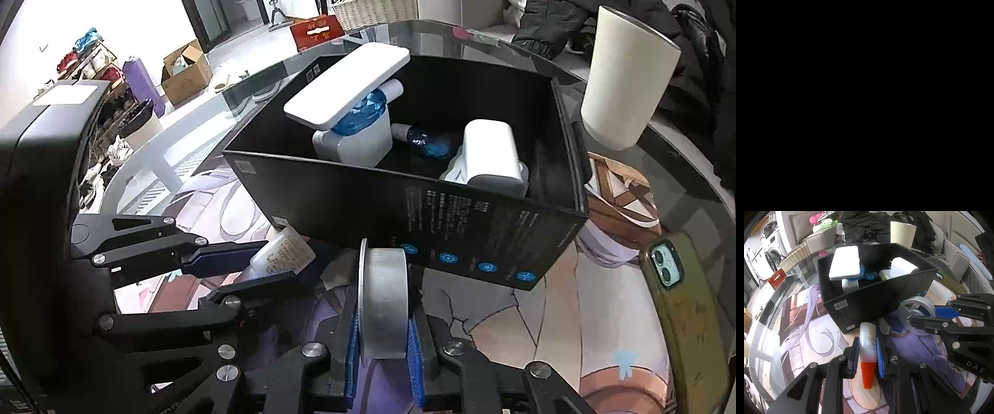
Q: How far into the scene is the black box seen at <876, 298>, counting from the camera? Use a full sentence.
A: The camera is 10.7 cm from the black box seen at <876, 298>.
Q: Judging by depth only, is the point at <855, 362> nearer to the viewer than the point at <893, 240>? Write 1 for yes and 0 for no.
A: 1
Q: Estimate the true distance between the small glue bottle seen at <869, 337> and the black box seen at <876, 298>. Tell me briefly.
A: I'd say 4.6 cm.
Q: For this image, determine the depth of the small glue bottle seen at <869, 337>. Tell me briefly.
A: I'd say 11.2 cm.
